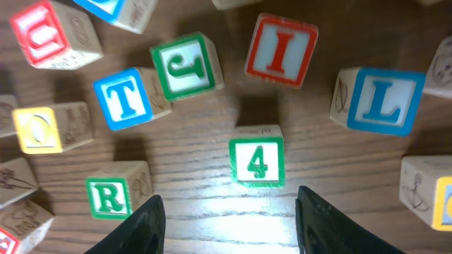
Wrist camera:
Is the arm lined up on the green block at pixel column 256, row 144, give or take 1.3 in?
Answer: Yes.
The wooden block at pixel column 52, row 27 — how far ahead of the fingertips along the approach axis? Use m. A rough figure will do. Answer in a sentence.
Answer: To be level with the wooden block at pixel column 52, row 27, the gripper must still advance 0.07 m.
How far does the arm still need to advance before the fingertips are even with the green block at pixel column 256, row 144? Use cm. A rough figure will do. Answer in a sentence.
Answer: In the pointing direction, the distance still to close between the jaws and the green block at pixel column 256, row 144 is 4 cm.
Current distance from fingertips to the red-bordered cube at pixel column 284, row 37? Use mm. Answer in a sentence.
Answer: From the fingertips, the distance to the red-bordered cube at pixel column 284, row 37 comes to 85 mm.
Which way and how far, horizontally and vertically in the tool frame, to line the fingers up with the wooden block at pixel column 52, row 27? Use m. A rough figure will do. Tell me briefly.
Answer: It's 0.10 m left and 0.07 m up.
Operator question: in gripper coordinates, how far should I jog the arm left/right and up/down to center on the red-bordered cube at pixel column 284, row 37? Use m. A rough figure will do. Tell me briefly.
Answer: Move the gripper 0.03 m right and 0.06 m up.
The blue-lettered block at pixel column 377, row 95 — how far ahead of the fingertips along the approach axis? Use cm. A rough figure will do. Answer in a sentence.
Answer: The approach depth from the fingertips to the blue-lettered block at pixel column 377, row 95 is about 3 cm.
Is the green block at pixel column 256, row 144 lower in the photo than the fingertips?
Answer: No.
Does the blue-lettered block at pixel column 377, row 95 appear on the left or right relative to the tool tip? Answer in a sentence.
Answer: To line up with the blue-lettered block at pixel column 377, row 95, the gripper must shift right.
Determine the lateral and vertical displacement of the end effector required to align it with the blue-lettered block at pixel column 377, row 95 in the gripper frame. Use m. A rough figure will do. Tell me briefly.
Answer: It's 0.07 m right and 0.04 m up.
